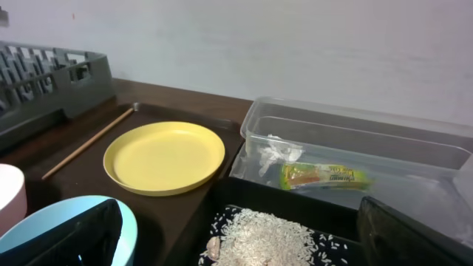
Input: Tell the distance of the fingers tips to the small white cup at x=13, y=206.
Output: Approximately 29.6 cm.
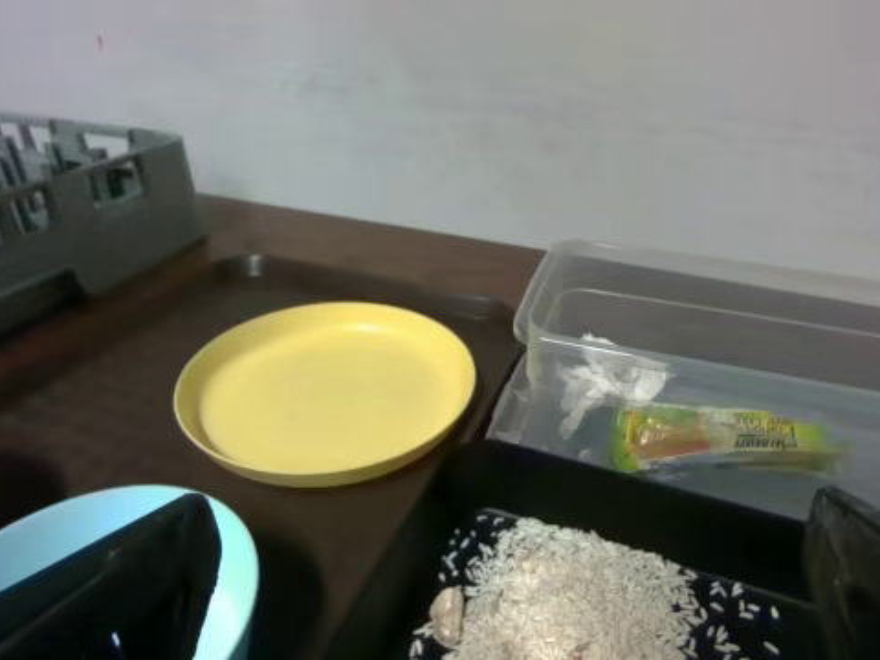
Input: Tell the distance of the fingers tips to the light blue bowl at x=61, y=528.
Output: Approximately 23.7 cm.
